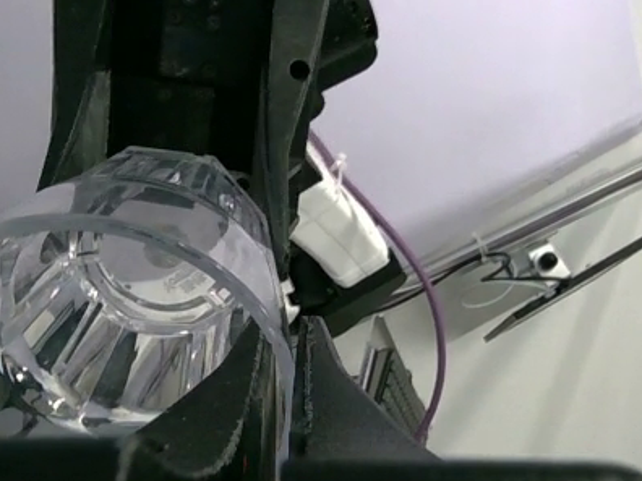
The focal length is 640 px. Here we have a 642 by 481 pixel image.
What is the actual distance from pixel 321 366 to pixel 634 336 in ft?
3.783

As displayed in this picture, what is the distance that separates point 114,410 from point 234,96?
0.127 m

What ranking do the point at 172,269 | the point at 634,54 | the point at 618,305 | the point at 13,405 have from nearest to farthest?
the point at 13,405
the point at 172,269
the point at 634,54
the point at 618,305

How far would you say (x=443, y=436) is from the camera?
3.611 ft

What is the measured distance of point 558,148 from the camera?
0.895 metres

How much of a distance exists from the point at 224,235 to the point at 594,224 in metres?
0.972

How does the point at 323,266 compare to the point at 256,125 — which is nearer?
the point at 256,125

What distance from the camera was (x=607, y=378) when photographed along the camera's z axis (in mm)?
1134

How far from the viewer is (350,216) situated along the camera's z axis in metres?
0.497

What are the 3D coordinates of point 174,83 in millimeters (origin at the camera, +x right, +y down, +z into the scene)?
(-57, -61, 245)

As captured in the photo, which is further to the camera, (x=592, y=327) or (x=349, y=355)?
(x=592, y=327)

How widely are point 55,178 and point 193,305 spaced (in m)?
0.059

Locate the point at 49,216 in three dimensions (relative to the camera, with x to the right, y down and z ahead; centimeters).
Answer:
(-5.3, -0.5, 12.3)

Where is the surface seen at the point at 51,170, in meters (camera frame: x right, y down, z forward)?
(-0.082, -0.021, 0.191)

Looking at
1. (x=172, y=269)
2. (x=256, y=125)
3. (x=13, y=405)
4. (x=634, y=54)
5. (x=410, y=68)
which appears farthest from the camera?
(x=634, y=54)

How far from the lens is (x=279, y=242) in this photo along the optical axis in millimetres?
198

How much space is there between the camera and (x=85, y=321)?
19.6 cm

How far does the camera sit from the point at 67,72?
0.673ft

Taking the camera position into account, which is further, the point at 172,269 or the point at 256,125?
the point at 256,125

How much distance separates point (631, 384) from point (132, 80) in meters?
1.157

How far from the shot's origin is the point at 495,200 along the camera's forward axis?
35.61 inches

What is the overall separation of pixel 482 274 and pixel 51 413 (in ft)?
2.497

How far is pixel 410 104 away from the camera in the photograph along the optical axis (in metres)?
0.825
